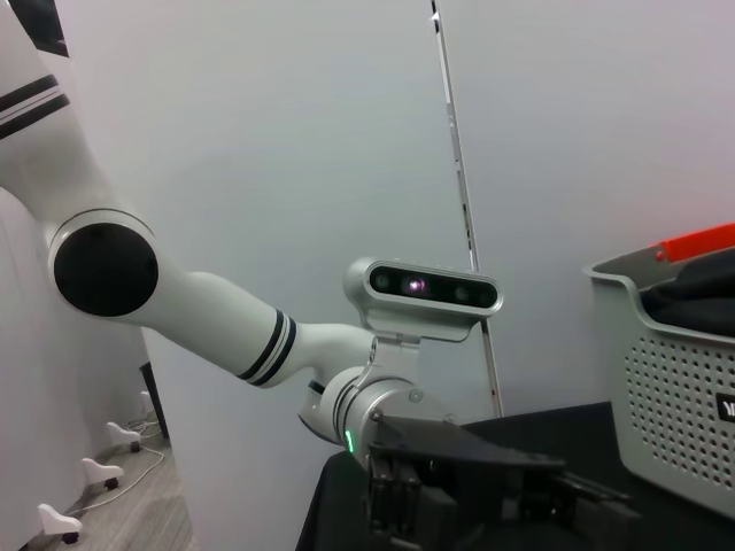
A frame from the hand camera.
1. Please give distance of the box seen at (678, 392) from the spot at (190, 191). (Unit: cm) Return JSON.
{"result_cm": 53.0}
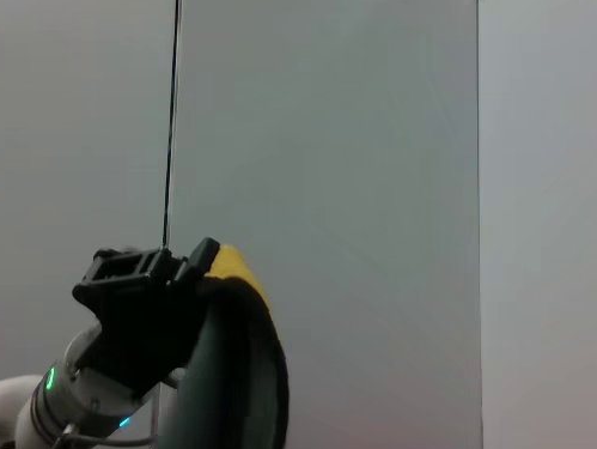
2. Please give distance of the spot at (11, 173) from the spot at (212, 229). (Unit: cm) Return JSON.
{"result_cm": 21.9}
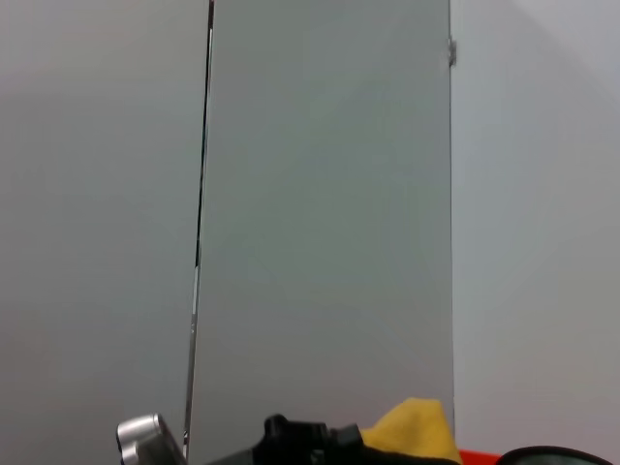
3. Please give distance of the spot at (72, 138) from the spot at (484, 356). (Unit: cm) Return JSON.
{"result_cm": 64.2}
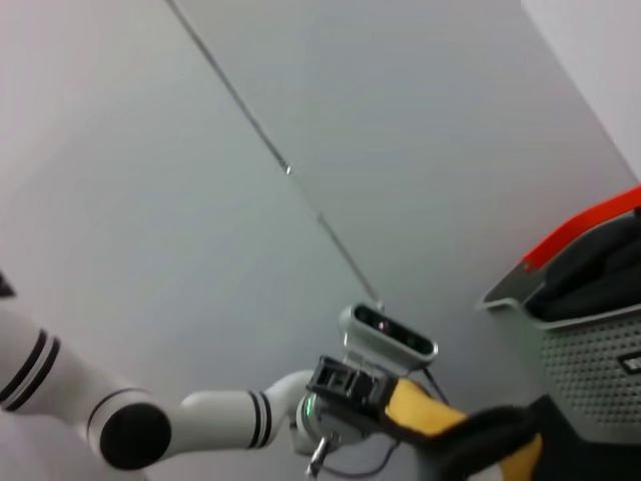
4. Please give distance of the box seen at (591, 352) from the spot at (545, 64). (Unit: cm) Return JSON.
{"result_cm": 43.4}
